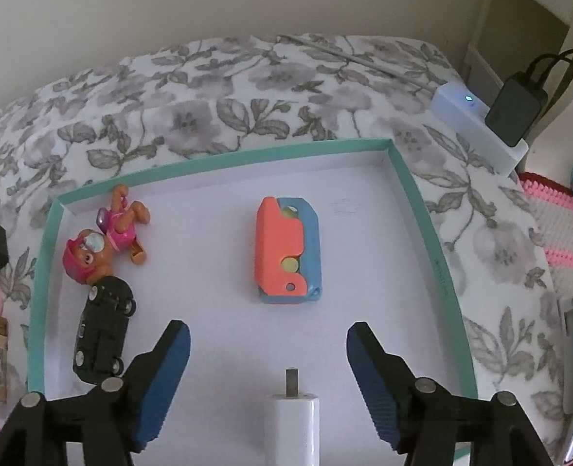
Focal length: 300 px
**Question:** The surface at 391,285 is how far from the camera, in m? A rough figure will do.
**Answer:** 0.19 m, roughly.

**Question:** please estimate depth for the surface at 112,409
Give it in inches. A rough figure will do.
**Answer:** It's roughly 2 in from the lens.

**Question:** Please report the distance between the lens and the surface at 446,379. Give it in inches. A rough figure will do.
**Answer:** Its depth is about 6 in.

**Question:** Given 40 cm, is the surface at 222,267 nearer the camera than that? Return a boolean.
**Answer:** true

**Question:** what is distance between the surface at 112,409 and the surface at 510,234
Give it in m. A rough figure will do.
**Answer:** I'd say 0.30 m.

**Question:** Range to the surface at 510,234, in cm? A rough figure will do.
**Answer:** Estimated at 21 cm.

